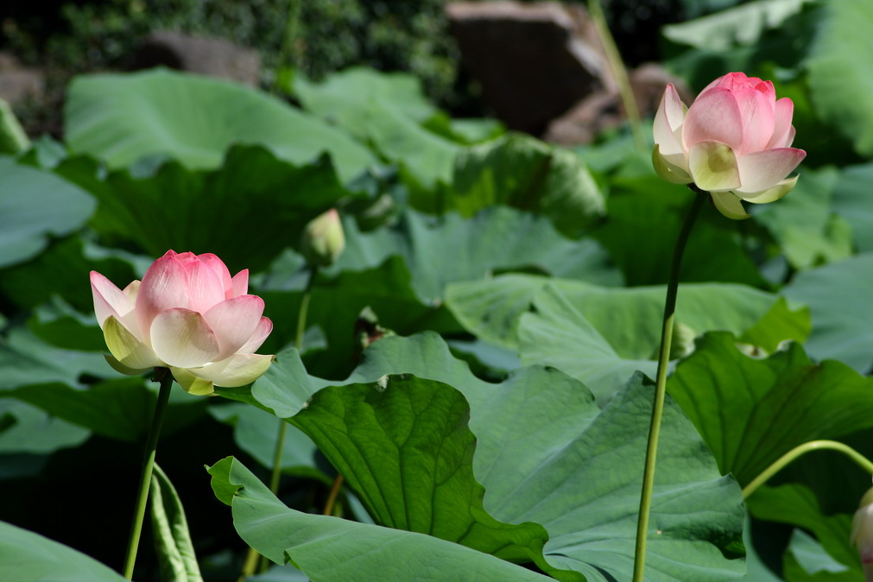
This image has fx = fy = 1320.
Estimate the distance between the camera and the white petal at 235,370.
About 1.17m.
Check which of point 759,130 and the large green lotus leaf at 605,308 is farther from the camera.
The large green lotus leaf at 605,308, by depth.
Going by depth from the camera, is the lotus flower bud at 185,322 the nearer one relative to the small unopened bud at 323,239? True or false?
true
